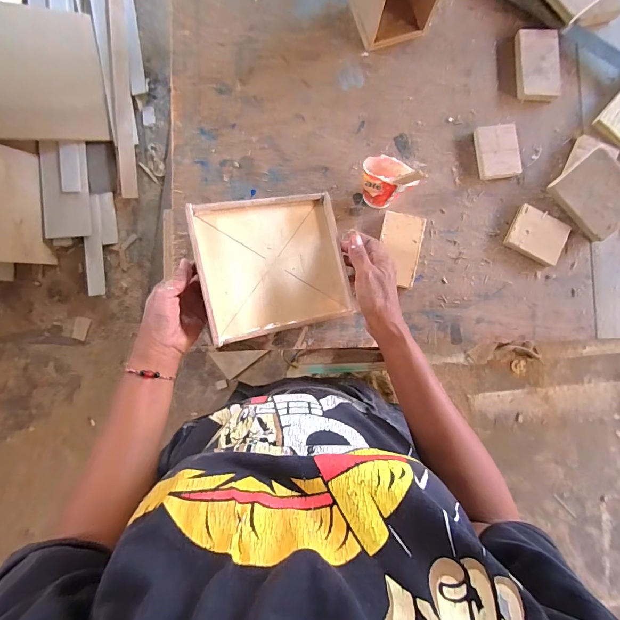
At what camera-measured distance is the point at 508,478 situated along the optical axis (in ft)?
4.465

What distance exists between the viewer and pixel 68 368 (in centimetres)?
126.4

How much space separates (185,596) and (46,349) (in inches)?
54.75

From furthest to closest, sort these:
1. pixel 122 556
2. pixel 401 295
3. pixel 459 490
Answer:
1. pixel 401 295
2. pixel 459 490
3. pixel 122 556

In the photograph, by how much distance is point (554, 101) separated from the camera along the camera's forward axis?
49.5cm

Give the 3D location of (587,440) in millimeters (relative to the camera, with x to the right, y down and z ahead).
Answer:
(1131, 530, 1418)

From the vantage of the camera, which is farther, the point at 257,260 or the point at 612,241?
the point at 612,241

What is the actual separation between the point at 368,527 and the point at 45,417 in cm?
145.4

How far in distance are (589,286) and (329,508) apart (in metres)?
0.486

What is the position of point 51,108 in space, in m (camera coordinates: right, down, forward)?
(-0.899, -0.701, 1.211)

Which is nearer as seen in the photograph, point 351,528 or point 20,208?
point 351,528

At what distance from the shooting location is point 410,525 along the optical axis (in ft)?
0.679

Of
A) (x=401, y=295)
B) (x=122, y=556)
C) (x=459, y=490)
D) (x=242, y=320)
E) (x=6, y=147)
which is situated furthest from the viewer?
(x=6, y=147)

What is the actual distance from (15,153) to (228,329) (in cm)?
129.1

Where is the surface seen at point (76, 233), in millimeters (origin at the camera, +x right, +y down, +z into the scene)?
(-834, -275, 1244)

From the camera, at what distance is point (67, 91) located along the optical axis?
4.038ft

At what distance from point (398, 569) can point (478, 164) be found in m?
0.484

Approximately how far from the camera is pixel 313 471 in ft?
0.778

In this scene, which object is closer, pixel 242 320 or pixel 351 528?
pixel 351 528

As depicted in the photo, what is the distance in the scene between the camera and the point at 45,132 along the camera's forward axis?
1.208 m

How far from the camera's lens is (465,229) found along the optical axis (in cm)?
48.0

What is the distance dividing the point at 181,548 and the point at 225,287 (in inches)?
10.39

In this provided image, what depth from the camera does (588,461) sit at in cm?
141.4
